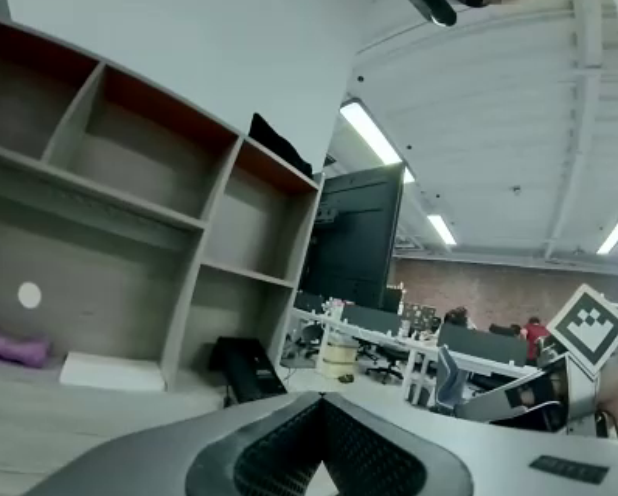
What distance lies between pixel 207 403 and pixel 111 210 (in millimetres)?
442

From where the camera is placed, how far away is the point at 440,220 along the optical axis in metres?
3.291

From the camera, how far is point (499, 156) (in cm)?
213.5

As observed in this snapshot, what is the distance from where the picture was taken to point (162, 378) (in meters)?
0.413

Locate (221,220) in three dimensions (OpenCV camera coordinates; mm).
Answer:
(-230, -76, 600)

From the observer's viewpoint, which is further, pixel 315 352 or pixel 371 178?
pixel 315 352

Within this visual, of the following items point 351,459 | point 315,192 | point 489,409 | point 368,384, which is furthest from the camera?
point 368,384

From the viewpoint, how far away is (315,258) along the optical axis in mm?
1271

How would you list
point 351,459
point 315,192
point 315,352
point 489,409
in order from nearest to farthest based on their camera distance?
1. point 351,459
2. point 489,409
3. point 315,192
4. point 315,352

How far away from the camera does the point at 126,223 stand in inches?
17.12

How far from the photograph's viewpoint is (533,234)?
3239 millimetres

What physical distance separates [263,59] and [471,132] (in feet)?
7.666

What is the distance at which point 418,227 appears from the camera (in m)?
4.494

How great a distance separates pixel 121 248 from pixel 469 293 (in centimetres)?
559.8

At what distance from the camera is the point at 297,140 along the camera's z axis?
76.9 cm

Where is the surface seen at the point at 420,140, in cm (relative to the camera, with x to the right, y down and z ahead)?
(124.1, -124.3, 241.5)

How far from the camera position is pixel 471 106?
5.696 ft

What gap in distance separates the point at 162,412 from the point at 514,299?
5.616 metres

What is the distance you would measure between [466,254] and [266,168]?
17.712ft

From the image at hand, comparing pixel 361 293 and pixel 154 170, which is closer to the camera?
pixel 154 170

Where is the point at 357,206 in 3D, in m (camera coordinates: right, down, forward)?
(0.247, -0.216, 1.174)

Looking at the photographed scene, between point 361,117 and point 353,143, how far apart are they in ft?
3.314

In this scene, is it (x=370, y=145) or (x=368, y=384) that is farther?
(x=368, y=384)
